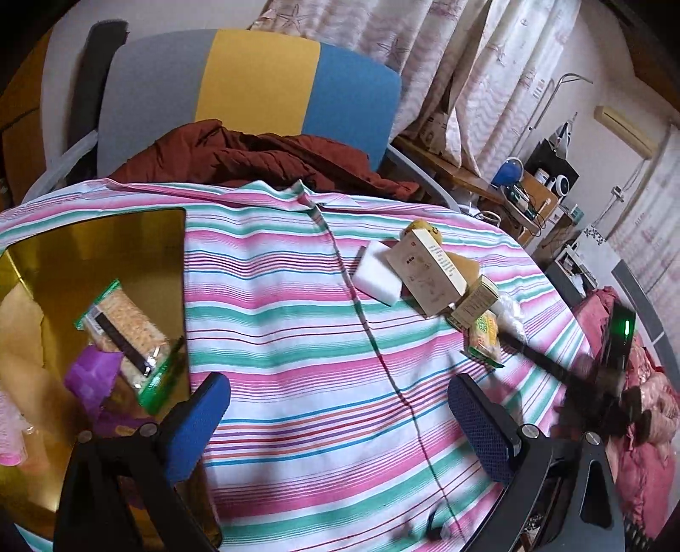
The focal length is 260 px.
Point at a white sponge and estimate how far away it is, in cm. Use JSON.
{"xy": [376, 278], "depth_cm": 29.4}
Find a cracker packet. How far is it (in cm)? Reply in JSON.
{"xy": [128, 327], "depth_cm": 15.3}
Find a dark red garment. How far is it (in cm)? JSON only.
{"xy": [255, 157], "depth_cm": 43.4}
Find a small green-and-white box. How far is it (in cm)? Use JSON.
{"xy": [474, 302], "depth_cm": 28.7}
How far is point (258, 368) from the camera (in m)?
0.200
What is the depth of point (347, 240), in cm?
35.6
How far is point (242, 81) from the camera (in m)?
0.573
